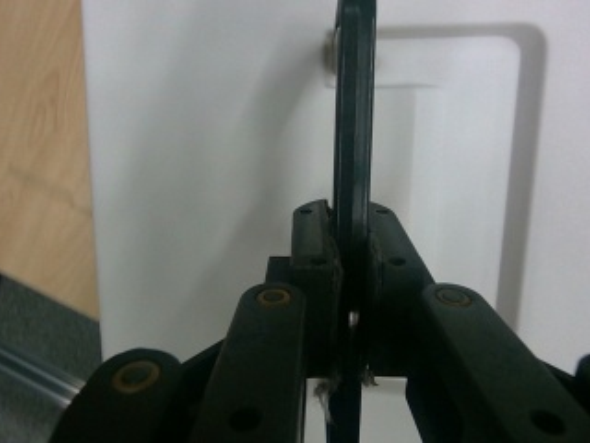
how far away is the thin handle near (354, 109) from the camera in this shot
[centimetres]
8.5 cm

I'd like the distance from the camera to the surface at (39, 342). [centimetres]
115.4 cm

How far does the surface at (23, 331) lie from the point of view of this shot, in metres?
1.156 m

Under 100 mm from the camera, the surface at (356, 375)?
yep

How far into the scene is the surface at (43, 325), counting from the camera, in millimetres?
1148 mm

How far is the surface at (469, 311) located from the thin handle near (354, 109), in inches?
1.8 in

